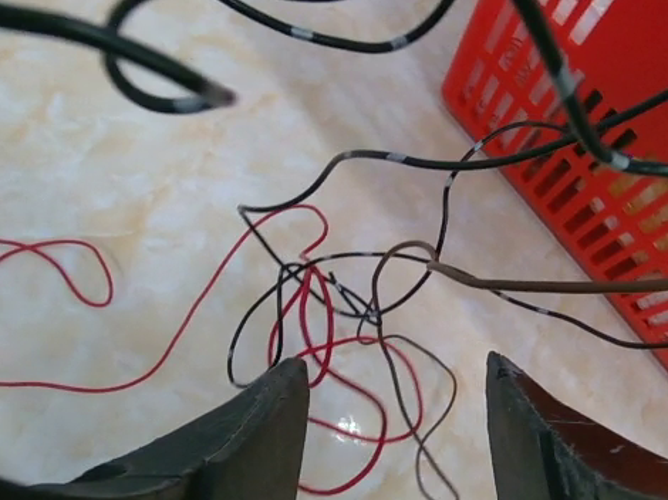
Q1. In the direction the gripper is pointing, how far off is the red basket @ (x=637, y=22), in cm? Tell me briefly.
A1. Estimated 20.0 cm.

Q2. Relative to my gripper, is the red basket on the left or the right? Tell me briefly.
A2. That's right.

